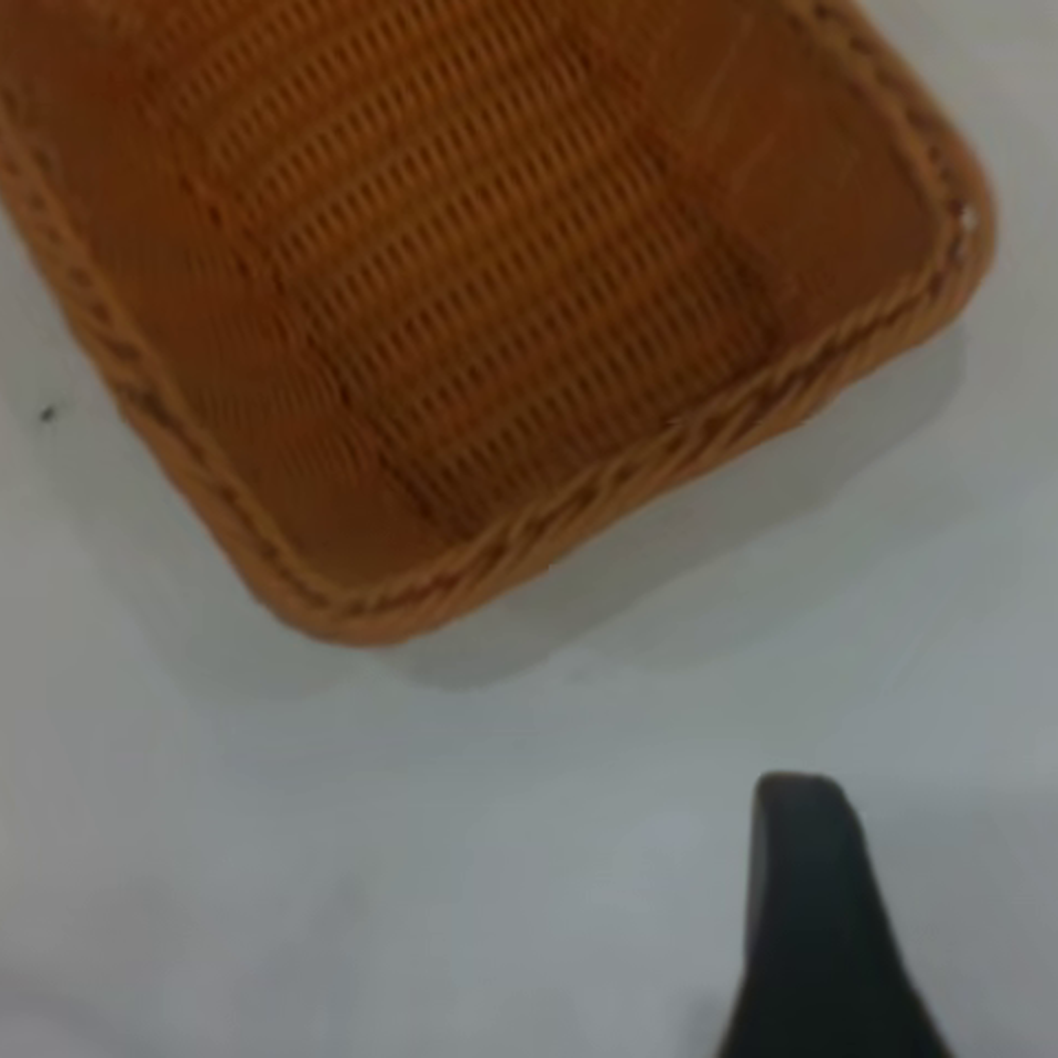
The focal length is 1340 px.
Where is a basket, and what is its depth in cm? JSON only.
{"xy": [433, 281], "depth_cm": 41.1}
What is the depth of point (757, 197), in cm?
38.7
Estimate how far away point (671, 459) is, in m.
0.298
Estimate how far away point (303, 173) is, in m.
0.427
